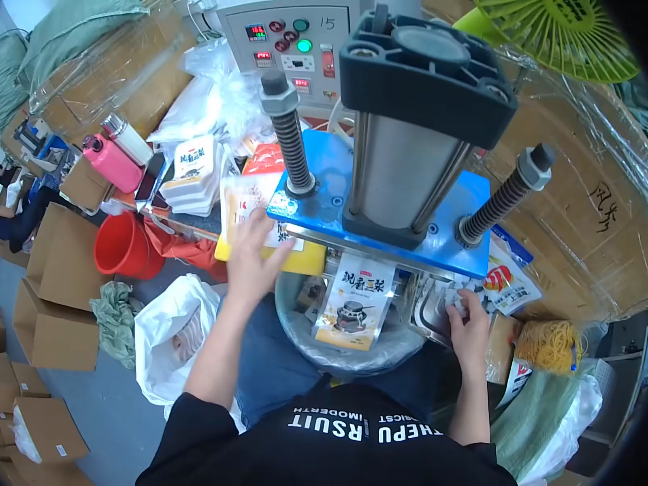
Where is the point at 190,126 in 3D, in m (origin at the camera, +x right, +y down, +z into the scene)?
(-0.364, -0.327, 0.564)

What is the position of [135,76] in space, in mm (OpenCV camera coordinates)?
(-512, -472, 424)

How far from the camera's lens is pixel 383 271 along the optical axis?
395 millimetres

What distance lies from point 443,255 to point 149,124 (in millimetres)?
896

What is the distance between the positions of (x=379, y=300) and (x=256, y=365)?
270 millimetres

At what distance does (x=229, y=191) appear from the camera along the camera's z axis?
446mm

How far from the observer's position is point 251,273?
1.034ft

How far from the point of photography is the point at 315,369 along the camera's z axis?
0.501 meters

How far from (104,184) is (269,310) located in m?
0.663

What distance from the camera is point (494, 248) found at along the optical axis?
0.311m

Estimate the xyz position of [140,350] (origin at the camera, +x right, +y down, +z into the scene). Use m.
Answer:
(-0.568, 0.350, 0.576)

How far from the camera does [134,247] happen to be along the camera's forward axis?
3.098ft

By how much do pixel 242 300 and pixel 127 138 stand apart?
1.963 ft

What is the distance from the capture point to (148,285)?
1.167 m

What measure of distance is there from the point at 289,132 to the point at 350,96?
0.088 metres

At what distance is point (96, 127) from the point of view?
1.390ft

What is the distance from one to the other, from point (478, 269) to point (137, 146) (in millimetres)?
819

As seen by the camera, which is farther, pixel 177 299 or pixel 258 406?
pixel 177 299

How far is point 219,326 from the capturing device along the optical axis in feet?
0.981
